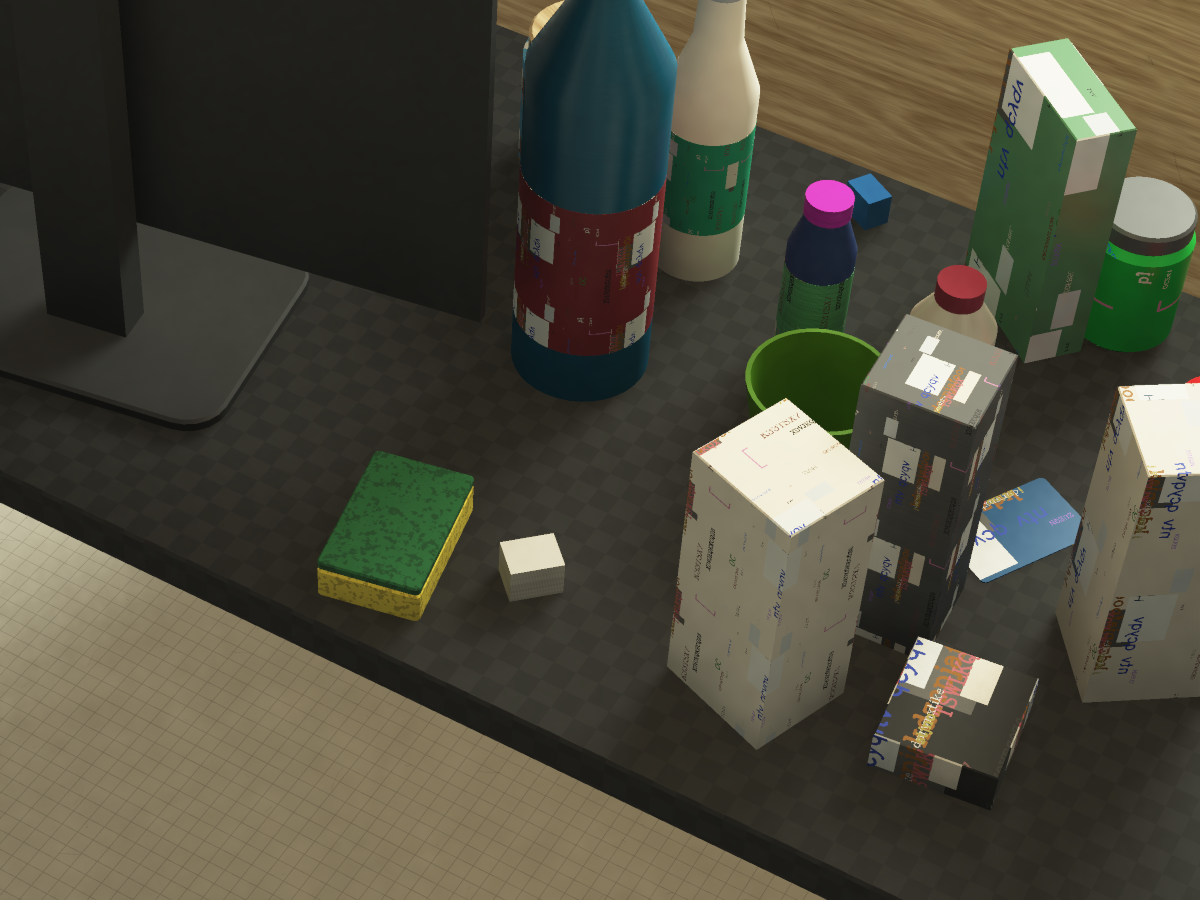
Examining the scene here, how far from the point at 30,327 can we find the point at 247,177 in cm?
19.6

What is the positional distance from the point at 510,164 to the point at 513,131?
0.117ft

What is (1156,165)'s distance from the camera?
2.146m

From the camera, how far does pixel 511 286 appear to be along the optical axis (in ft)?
5.855

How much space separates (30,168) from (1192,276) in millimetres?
989

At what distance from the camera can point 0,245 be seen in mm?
1768

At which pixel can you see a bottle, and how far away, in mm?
[819,262], 1673 mm

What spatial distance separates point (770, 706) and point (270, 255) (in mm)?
420

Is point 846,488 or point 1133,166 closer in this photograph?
point 846,488

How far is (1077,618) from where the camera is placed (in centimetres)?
157.0

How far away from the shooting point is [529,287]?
1.668m

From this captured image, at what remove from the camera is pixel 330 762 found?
2.531 metres

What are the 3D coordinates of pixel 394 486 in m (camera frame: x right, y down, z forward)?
(-0.121, 0.022, 1.614)

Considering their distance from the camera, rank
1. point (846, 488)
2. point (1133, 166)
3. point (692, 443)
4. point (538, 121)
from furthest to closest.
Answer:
1. point (1133, 166)
2. point (692, 443)
3. point (538, 121)
4. point (846, 488)

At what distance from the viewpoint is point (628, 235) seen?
162.3cm

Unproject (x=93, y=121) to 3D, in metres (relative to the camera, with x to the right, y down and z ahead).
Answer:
(-0.295, -0.192, 1.595)

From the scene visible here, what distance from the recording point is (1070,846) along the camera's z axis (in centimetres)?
149.6

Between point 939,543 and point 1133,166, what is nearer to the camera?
point 939,543
